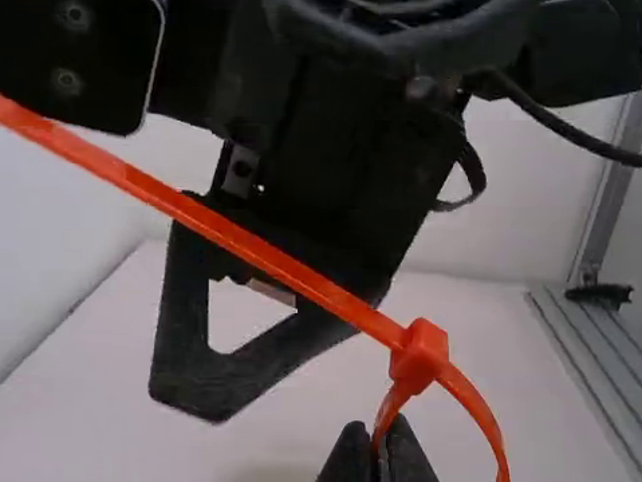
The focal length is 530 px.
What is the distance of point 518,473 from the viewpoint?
508 millimetres

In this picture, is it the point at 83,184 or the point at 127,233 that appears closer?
the point at 83,184

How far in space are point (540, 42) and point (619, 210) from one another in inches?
31.22

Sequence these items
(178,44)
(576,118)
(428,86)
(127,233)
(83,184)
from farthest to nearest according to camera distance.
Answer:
(127,233)
(576,118)
(83,184)
(178,44)
(428,86)

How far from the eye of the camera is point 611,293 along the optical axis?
2.679ft

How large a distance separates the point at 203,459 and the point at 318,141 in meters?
0.433

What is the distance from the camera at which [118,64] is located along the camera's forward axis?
15.2 cm

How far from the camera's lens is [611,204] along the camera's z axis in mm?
858

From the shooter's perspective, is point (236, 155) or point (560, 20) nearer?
point (236, 155)

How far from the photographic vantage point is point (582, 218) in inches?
35.25

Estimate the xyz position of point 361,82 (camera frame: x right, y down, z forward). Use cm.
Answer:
(1.1, -4.3, 14.1)

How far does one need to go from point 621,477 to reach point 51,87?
60.2 centimetres

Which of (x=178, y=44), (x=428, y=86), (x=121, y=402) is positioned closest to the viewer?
(x=428, y=86)

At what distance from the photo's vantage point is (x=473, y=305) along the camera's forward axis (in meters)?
0.849

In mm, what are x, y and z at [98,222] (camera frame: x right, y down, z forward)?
(-320, -26, 792)

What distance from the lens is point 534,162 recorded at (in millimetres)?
863

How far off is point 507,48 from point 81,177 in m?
0.711

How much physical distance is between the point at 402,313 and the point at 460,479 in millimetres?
329

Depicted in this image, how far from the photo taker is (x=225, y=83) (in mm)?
147

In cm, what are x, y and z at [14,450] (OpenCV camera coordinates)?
(-27.5, 19.0, 49.3)

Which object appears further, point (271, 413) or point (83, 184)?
point (83, 184)

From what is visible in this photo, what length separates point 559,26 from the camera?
194 millimetres
